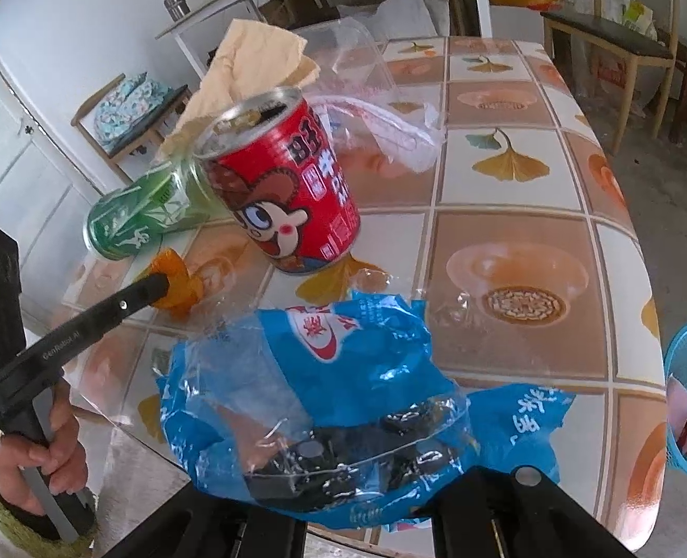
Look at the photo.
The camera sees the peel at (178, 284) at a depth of 0.208 m.
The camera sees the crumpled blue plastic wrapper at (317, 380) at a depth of 0.071 m.
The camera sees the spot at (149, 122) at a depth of 1.070 m.
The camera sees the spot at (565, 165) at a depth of 0.176 m.
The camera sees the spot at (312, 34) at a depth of 0.219 m.
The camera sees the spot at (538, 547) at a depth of 0.038 m.
